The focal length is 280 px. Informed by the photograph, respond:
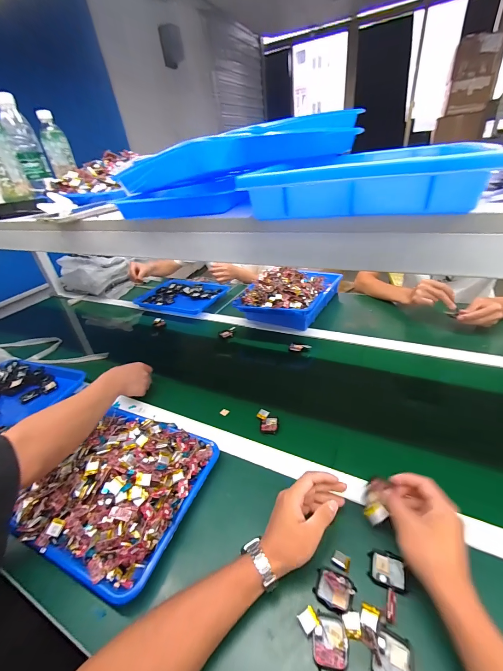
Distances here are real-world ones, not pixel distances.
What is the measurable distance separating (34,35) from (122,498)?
185.9cm

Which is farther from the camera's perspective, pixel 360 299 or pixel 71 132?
pixel 71 132

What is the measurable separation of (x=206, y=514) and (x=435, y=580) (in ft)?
1.044

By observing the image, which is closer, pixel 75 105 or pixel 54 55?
pixel 54 55

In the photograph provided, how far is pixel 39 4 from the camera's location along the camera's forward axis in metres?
1.207

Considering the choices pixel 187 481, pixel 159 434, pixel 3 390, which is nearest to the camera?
pixel 187 481

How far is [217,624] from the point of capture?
312mm

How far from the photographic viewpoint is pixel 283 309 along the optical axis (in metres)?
0.797

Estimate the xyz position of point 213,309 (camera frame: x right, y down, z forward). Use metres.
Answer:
(-0.136, -0.093, 1.016)

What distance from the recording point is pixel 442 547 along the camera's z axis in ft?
1.037

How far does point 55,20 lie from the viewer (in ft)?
4.299

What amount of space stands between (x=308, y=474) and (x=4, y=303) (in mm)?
2013

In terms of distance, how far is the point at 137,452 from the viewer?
483 mm

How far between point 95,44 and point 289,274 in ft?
6.090

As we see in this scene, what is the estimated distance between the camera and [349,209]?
0.851ft

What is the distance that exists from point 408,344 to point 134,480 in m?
0.725

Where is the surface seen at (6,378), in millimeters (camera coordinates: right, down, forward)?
(-665, 117, 767)

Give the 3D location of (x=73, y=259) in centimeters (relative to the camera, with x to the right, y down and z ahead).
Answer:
(-73.6, -31.2, 116.7)

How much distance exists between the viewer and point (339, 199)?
261 millimetres

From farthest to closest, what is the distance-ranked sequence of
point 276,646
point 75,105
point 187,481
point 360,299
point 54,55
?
point 75,105 > point 54,55 > point 360,299 > point 187,481 > point 276,646

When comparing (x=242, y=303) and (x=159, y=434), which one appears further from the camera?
(x=242, y=303)

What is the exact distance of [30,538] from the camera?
0.419 m

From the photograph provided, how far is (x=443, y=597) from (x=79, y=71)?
234.0 centimetres
